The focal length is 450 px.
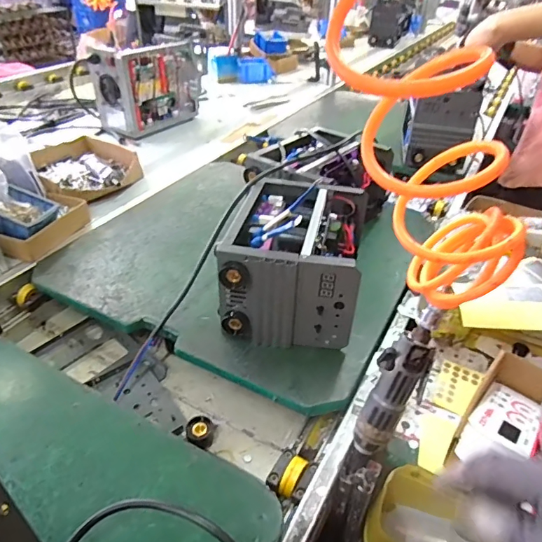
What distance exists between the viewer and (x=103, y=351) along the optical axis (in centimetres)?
73.8

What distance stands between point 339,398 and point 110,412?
0.950 feet

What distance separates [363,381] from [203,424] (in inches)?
8.89

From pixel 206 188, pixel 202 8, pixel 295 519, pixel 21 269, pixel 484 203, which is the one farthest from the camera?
pixel 202 8

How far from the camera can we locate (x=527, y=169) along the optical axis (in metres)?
1.26

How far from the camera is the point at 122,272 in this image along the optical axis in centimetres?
78.0

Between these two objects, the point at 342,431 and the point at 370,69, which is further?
the point at 370,69

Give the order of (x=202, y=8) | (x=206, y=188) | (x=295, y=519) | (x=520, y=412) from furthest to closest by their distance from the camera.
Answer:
(x=202, y=8)
(x=206, y=188)
(x=520, y=412)
(x=295, y=519)

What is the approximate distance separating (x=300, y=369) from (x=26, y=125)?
1360 millimetres

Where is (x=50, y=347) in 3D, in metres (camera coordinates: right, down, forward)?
(-0.360, 0.126, 0.724)

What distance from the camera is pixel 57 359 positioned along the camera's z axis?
0.72m

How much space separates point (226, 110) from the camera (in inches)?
59.15

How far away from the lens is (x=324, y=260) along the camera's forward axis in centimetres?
56.4

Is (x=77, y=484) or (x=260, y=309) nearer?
(x=77, y=484)

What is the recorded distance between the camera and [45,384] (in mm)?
577

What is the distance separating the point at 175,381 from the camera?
2.278ft

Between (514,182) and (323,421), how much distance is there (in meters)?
1.06

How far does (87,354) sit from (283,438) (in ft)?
1.18

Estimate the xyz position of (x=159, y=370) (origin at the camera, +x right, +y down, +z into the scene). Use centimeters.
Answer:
(-17.8, 15.9, 70.3)

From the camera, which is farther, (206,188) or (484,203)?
(206,188)

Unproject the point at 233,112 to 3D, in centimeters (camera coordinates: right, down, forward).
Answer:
(-12.3, -51.9, 148.1)

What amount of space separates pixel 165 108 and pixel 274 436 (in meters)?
1.07

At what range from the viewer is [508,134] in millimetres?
1568
